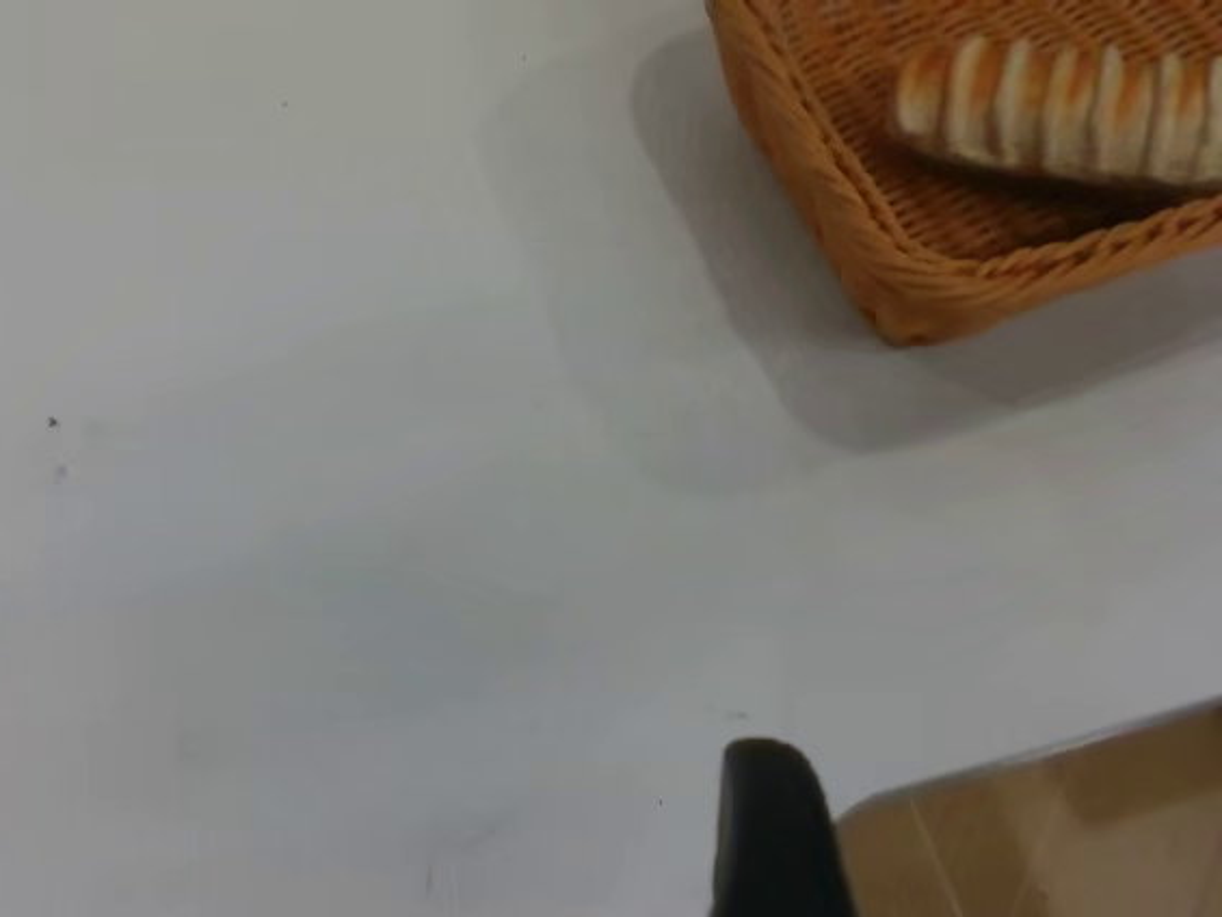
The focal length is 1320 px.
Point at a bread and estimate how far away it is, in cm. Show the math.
Location: (1060, 113)
Opposite edges: (1054, 178), (1064, 46)
Size in the image = √((1064 − 1054)² + (178 − 46)²) = 132 px
True size ≈ 4.5 cm
Distance = focal length × true size / size in the image = 1320 × 4.5 / 132 = 45.0 cm
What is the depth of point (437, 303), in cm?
49.6
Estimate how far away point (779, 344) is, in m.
0.490
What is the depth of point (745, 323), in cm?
49.4
